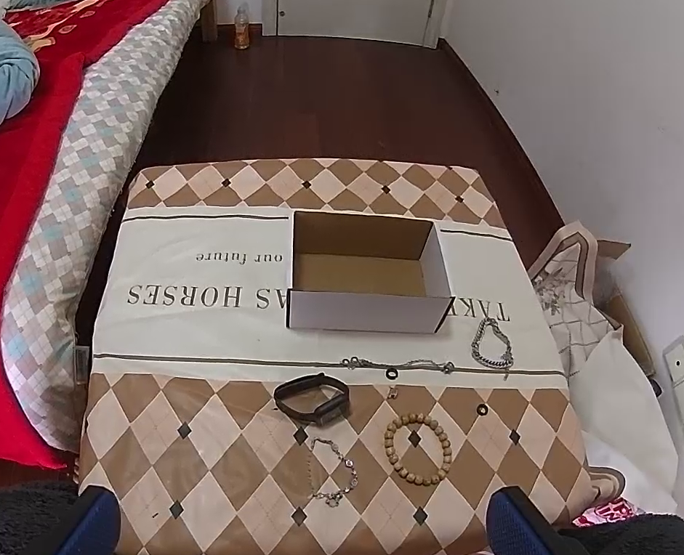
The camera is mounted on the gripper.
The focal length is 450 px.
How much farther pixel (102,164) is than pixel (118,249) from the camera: 4.5 inches.
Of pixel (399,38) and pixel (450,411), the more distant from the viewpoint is pixel (399,38).
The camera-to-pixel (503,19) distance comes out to 61.2 inches.
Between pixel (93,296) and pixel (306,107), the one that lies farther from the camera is pixel (306,107).
